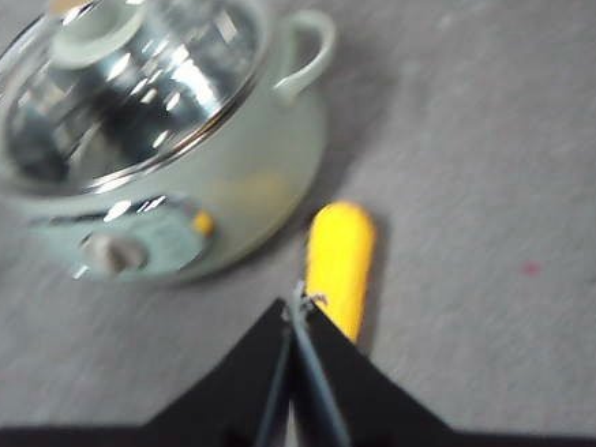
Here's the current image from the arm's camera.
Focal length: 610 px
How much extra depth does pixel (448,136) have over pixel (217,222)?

6.9 centimetres.

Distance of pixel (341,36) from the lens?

58.1 centimetres.

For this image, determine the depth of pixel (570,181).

42.3 centimetres.

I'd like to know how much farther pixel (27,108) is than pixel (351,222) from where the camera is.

6.4 centimetres.

